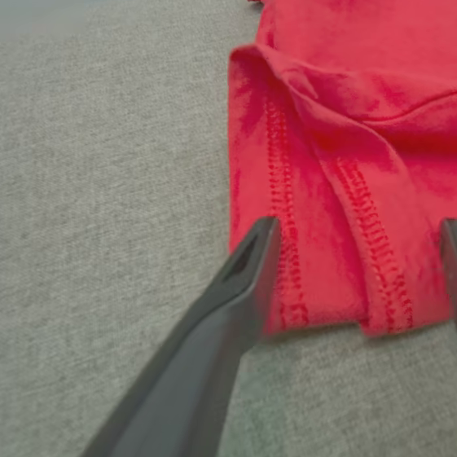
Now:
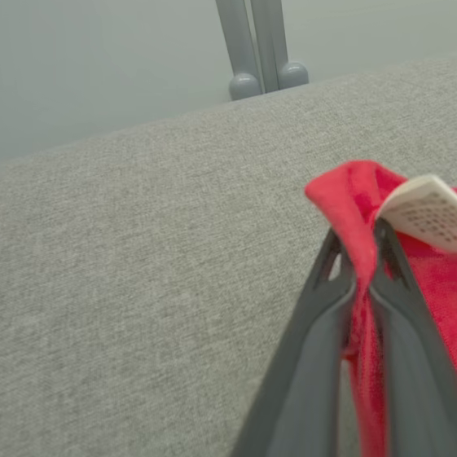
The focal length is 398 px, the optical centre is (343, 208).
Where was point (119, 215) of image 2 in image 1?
[159, 17]
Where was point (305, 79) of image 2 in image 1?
out of view
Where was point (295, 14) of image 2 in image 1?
out of view
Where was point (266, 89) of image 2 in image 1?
hidden
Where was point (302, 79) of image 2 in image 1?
out of view
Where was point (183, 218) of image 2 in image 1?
[208, 17]
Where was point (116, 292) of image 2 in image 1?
[158, 52]
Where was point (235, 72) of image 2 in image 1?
out of view
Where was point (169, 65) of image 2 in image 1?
out of view
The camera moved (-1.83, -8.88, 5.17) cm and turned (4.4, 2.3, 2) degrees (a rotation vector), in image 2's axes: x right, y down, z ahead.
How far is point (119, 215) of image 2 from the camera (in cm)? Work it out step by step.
Same point in image 1: (159, 17)
Lens distortion: small
Corrected for the turn = (159, 17) rotated by (-4.4, -2.3, -2) degrees = (140, 57)
Disparity in y = 57 - 215 = -158 px
Pixels from centre = 57 - 208 = -151 px
Depth = (focal length × move down - pixels from centre × move ahead) / disparity = (398 × (-8.88) - (-151) × 5.17) / (-158) = (-3534.24 - (-780.67)) / (-158) = -2753.57 / (-158) = 17.4 cm
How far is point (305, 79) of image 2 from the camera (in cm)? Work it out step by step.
Same point in image 1: out of view, so can't triangulate
Depth ≈ 56.0 cm
